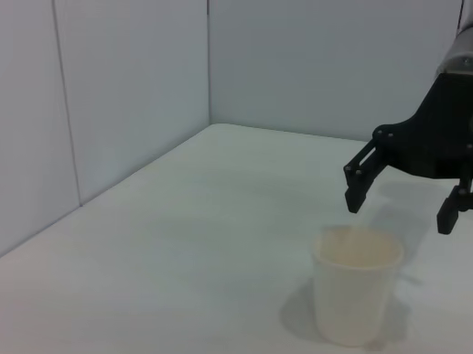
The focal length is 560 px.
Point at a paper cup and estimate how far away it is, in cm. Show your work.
Pixel: (354, 284)
Opposite edges: (336, 343), (365, 227)
Apparent size = √((365 - 336)² + (343 - 227)²) = 120 px
Physical size ≈ 9.9 cm
Distance = focal length · physical size / apparent size = 560 · 9.9 / 120 = 46.2 cm
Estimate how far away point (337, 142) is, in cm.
92.5
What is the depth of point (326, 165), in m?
0.834
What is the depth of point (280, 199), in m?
0.719
